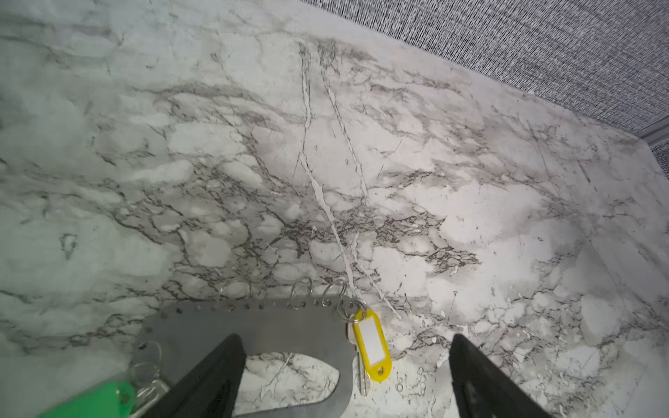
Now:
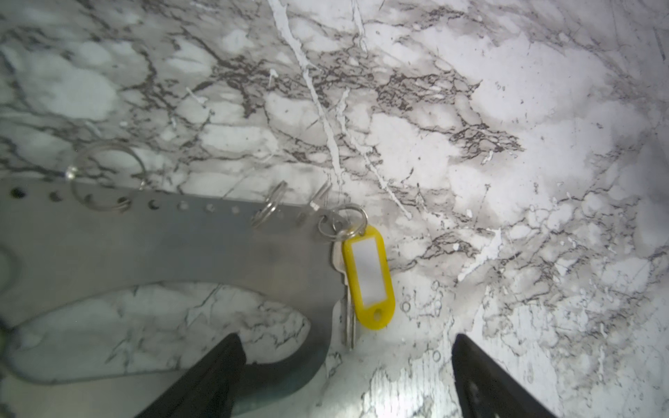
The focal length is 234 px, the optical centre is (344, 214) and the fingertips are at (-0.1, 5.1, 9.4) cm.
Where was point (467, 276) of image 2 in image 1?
[443, 363]
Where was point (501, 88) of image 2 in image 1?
[460, 220]
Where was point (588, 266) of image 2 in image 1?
[543, 354]
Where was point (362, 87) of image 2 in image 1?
[367, 230]
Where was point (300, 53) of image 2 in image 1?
[330, 213]
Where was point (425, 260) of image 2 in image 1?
[412, 351]
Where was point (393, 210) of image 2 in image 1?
[389, 314]
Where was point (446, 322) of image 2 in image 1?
[430, 400]
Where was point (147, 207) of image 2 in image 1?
[243, 308]
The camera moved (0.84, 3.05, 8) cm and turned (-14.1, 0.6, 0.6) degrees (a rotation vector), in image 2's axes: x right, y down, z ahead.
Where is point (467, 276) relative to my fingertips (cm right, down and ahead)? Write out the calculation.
Same point in image 1: (443, 363)
Lens distortion: small
With the camera's turn undone = (443, 363) rotated by (14.1, -0.6, -0.6) degrees = (430, 291)
Disparity in x = 430 - 467 = -37 px
Pixels from centre = 430 - 344 = 86 px
Depth = (focal length * move right - pixels from centre * move ahead) / disparity = (234 * 0.84 - 86 * 8) / (-37) = (196.56 - 688) / (-37) = -491.44 / (-37) = 13.3 cm
Right of the camera ~ 7.0 cm
Down from the camera ~ 3.2 cm
Offset = (right, down, depth) - fingertips = (7.0, 3.2, 13.3) - (-0.1, 5.1, 9.4) = (7.1, -1.9, 3.9) cm
Between the fingers? no
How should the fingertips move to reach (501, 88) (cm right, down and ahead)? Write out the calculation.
Same point in image 1: (460, 220)
Lens distortion: small, but non-square pixels can throw off triangulation
Depth ~ 17.9 cm
Right of the camera ~ 12.0 cm
Down from the camera ~ -9.1 cm
Offset = (right, down, depth) - fingertips = (12.0, -9.1, 17.9) - (-0.1, 5.1, 9.4) = (12.1, -14.2, 8.5) cm
Between the fingers? no
